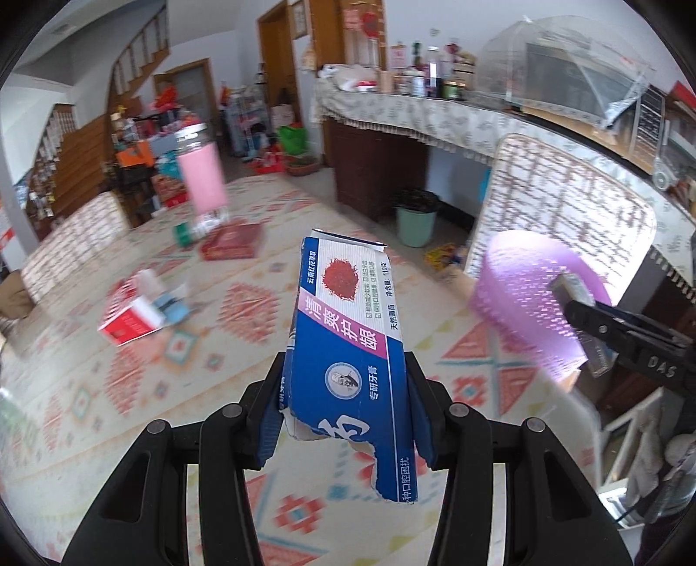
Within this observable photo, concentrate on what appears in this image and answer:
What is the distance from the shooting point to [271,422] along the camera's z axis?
7.9 cm

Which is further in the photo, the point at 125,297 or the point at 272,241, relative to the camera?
the point at 272,241

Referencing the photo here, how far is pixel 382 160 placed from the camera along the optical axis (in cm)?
138.0

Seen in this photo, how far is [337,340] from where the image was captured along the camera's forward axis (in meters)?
0.10

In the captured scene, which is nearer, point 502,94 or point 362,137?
point 502,94

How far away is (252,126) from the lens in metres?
3.15

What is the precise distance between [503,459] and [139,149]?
2990mm

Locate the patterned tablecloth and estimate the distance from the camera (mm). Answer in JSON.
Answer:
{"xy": [131, 392], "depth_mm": 210}

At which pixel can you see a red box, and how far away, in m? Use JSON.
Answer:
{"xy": [233, 242], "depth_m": 0.347}

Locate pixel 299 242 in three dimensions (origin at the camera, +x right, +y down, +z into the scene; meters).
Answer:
(-0.065, -0.066, 0.369)

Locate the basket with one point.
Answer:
(527, 301)

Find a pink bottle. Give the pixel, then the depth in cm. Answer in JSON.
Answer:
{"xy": [202, 179], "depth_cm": 38.9}

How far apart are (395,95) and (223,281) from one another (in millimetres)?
1119

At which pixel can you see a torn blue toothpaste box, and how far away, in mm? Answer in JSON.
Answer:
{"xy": [348, 331], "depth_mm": 108}

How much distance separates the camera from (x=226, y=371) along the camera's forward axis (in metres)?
0.23

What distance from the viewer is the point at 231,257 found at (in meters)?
0.35

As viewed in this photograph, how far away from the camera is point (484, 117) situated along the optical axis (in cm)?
69.0

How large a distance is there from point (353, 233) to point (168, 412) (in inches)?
12.74

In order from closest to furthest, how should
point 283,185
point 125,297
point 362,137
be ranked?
point 125,297, point 283,185, point 362,137

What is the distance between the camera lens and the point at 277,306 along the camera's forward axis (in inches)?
11.32

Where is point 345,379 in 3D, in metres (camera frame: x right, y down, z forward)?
(0.000, 0.033, 0.095)

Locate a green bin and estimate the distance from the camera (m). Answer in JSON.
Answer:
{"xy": [416, 218], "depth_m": 1.415}

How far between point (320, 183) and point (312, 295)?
246.4 cm
